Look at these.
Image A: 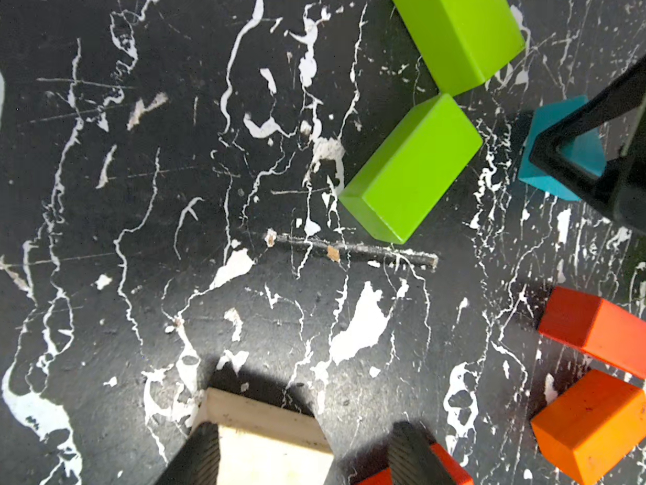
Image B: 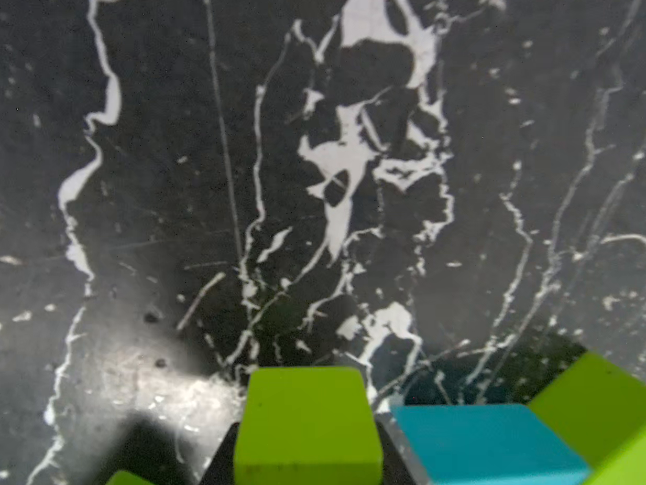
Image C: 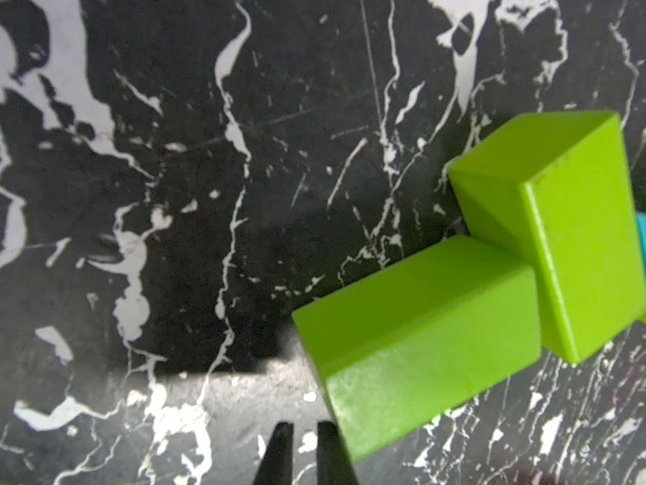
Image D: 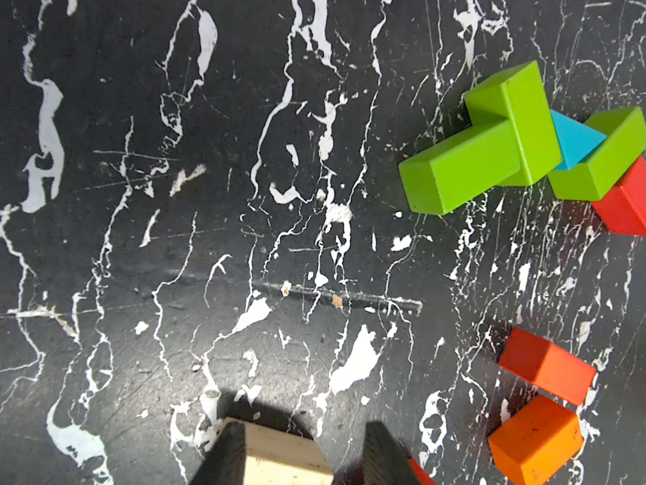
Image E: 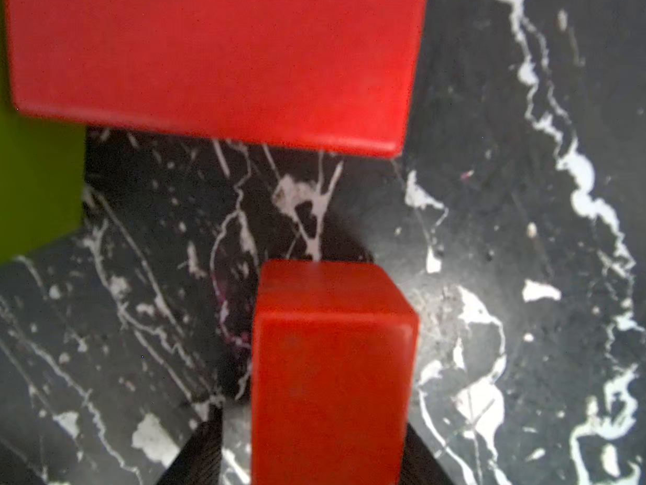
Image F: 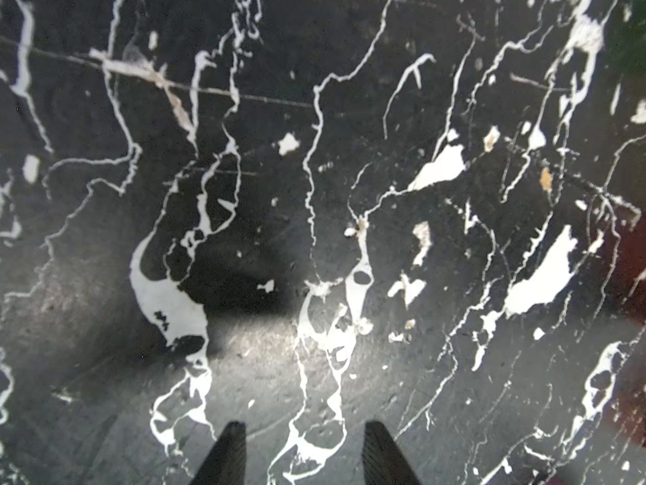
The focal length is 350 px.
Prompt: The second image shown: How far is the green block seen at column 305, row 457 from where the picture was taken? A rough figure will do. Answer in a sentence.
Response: From the lens, the green block seen at column 305, row 457 is about 7cm away.

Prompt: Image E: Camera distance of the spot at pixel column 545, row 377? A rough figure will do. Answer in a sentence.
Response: From where the picture was taken, the spot at pixel column 545, row 377 is about 10cm away.

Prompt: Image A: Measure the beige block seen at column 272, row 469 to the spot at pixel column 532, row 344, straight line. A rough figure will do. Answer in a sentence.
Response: The 3D distance between the beige block seen at column 272, row 469 and the spot at pixel column 532, row 344 comes to 17cm.

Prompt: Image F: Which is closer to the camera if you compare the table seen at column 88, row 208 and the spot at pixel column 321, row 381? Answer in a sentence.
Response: Of the spot at pixel column 321, row 381 and the table seen at column 88, row 208, the one nearer the lens is the table seen at column 88, row 208.

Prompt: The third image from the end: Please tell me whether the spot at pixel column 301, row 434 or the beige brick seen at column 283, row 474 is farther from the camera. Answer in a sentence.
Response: When the spot at pixel column 301, row 434 and the beige brick seen at column 283, row 474 are compared by camera distance, the farther is the spot at pixel column 301, row 434.

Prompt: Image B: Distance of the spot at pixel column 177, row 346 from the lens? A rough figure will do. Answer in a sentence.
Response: The camera sees the spot at pixel column 177, row 346 at a depth of 9cm.

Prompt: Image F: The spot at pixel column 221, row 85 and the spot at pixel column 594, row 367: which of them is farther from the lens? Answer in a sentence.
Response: Comparing the spot at pixel column 221, row 85 with the spot at pixel column 594, row 367, the object at greater depth is the spot at pixel column 594, row 367.

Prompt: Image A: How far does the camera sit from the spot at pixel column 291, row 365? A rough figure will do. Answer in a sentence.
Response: The spot at pixel column 291, row 365 sits 18cm from the camera.

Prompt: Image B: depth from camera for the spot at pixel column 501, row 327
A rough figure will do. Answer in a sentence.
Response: The spot at pixel column 501, row 327 lies at roughly 12cm from the camera.

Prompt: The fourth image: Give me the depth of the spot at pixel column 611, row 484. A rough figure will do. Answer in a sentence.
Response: Along the camera's viewing axis, the spot at pixel column 611, row 484 is 35cm out.

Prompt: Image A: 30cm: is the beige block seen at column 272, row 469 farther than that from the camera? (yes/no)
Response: No

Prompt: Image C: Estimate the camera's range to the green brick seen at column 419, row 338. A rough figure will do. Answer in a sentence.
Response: The green brick seen at column 419, row 338 appears at a camera distance of 8cm.

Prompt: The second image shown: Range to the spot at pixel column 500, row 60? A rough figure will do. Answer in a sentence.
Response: Relative to the camera, the spot at pixel column 500, row 60 sits at a depth of 9cm.

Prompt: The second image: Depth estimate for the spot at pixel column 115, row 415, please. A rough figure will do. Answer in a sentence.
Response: The spot at pixel column 115, row 415 is at a depth of 9cm.

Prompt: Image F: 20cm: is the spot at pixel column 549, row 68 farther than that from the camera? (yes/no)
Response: No

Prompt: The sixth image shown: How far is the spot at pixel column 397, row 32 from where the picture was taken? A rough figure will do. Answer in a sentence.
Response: The camera's distance to the spot at pixel column 397, row 32 comes out to 11cm.

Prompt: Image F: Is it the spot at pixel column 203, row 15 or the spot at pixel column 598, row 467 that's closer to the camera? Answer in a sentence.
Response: Of the spot at pixel column 203, row 15 and the spot at pixel column 598, row 467, the shallower in depth is the spot at pixel column 203, row 15.

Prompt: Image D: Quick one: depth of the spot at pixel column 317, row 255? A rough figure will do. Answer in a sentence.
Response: The camera is separated from the spot at pixel column 317, row 255 by 20cm.

